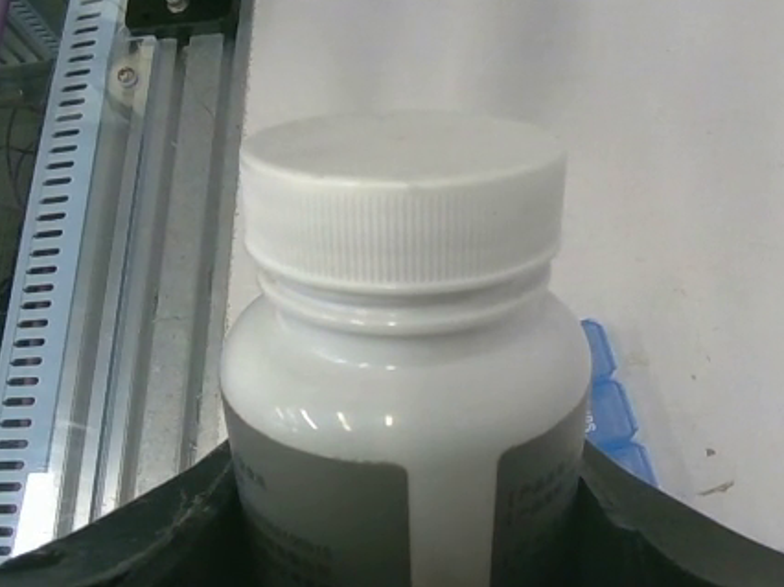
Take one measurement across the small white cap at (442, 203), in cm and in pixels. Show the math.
True span ≈ 3.6 cm
Opposite edges: (242, 203), (562, 203)
Span in the image = 562 − 242 = 320 px
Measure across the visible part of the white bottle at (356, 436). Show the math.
True span ≈ 4.6 cm
Opposite edges: (229, 425), (579, 457)
Span in the image = √((579 − 229)² + (457 − 425)²) = 351 px
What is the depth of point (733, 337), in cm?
33.4
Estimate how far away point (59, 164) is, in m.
0.418
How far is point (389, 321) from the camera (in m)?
0.077
